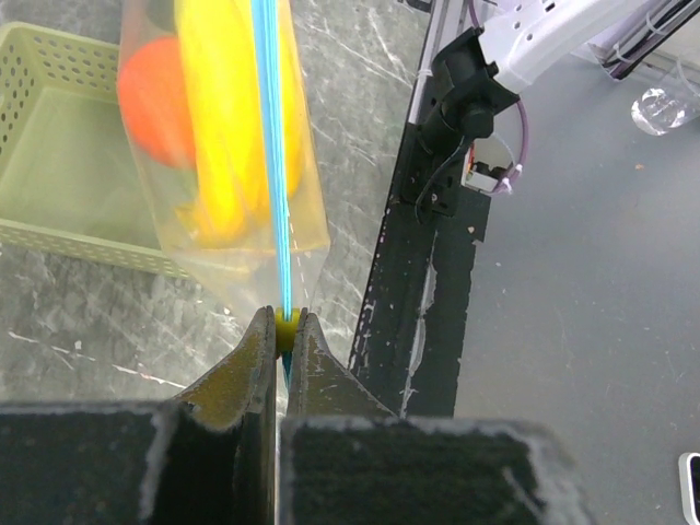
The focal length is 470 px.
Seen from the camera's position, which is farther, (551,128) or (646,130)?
(646,130)

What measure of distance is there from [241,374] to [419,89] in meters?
0.62

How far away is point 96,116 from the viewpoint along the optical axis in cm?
50.6

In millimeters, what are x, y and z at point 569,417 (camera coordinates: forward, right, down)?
(527, 236, 168)

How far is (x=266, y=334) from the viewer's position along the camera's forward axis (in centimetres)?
11.8

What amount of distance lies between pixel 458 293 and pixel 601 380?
0.19m

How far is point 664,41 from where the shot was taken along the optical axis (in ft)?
2.30

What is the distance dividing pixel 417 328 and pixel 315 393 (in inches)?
17.42

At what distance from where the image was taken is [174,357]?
1.450 ft

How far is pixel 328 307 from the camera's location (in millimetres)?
501

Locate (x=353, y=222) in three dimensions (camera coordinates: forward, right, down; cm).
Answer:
(54.5, 0.3, -4.6)

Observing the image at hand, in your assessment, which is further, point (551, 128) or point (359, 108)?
point (551, 128)

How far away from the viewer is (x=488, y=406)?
50.6 cm

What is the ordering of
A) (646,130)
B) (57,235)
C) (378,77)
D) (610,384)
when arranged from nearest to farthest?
1. (57,235)
2. (610,384)
3. (378,77)
4. (646,130)

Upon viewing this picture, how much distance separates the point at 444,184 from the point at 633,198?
28.4cm

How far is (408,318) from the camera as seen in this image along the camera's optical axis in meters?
0.52

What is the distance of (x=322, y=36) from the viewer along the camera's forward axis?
0.64 metres
